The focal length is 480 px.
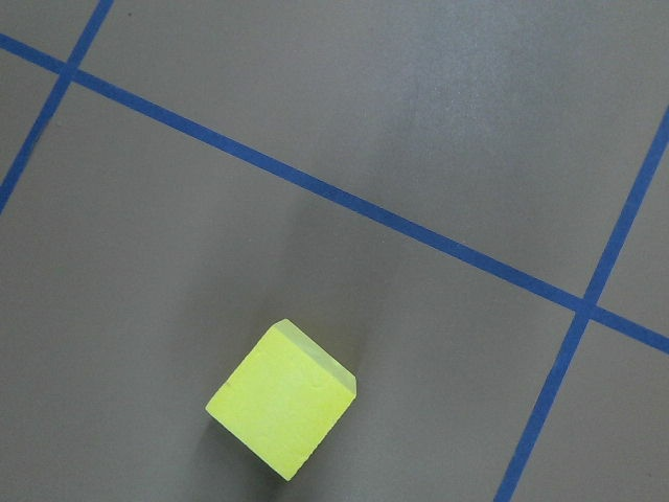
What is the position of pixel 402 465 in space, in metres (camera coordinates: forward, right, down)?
(0.320, 0.045, 0.144)

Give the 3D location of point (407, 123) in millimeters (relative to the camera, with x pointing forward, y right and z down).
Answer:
(335, 50, -87)

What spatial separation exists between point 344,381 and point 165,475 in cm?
14.8

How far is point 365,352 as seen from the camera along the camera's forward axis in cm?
32.6

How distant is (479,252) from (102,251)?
259mm

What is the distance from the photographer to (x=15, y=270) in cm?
33.6

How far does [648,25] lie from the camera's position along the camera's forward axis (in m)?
0.335

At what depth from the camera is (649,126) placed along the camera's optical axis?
0.331 metres

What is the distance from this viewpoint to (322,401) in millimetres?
266

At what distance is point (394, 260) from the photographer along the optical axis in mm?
329

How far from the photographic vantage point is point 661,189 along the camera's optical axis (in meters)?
0.328

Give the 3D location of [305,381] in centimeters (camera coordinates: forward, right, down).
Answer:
(26.7, -1.6, 7.3)

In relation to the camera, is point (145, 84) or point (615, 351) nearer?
point (615, 351)

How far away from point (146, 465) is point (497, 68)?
0.363m

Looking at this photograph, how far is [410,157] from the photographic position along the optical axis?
33.4 cm

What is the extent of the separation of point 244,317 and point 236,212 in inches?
2.84

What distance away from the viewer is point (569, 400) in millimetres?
320

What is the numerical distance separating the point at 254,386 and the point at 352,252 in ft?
0.369

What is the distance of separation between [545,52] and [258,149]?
211 millimetres
